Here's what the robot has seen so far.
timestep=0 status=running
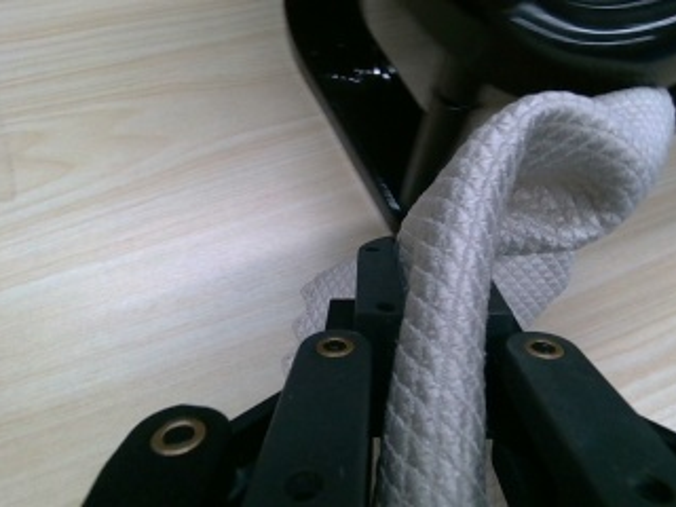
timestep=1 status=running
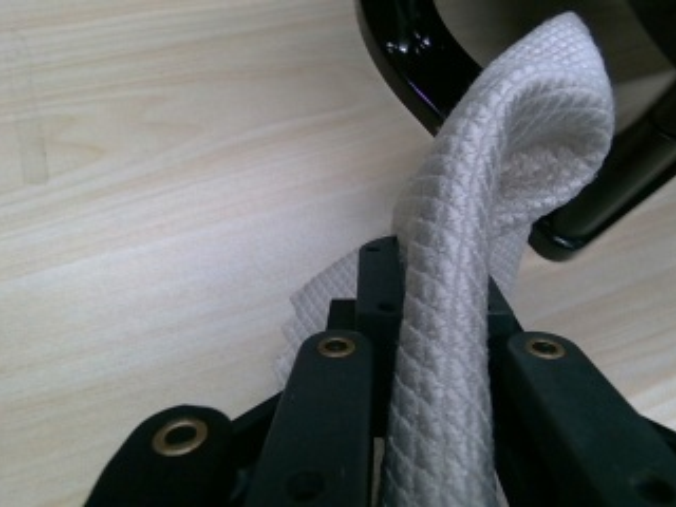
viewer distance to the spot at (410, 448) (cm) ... 7
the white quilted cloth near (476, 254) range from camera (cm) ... 8
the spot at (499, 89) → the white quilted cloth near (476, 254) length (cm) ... 4
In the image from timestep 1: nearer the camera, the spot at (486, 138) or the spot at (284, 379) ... spot at (486, 138)
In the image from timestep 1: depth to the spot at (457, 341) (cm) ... 7
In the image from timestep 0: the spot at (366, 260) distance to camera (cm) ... 10
